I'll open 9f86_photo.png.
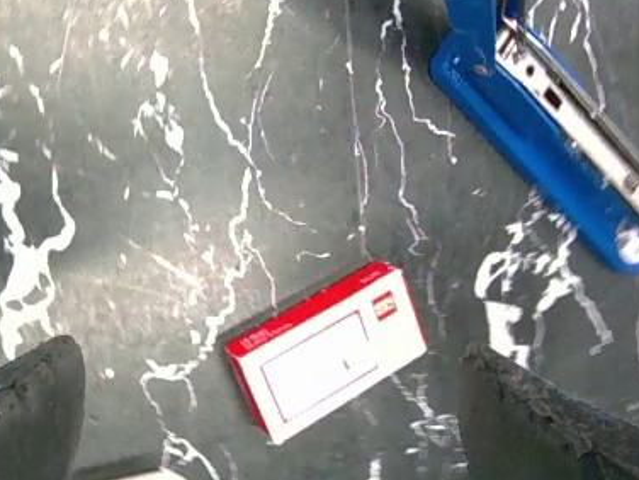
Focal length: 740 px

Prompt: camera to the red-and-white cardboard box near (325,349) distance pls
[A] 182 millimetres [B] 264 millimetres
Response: B

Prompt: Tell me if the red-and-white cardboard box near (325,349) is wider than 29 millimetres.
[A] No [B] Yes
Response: B

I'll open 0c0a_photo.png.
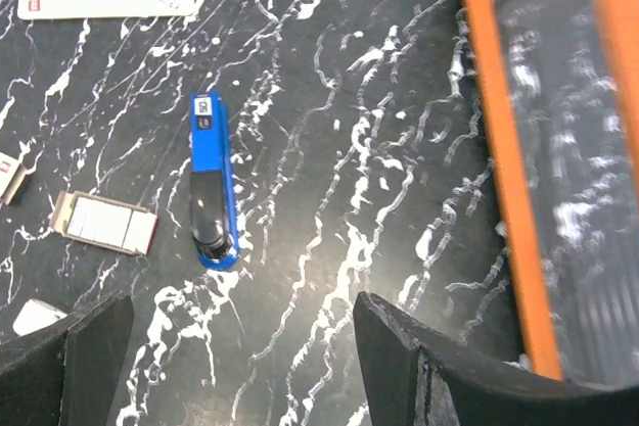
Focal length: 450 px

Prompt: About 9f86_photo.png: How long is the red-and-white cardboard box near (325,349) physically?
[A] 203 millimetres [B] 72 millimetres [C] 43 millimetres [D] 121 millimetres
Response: B

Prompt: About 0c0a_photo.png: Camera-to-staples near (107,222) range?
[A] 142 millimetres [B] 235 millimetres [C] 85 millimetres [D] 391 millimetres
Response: D

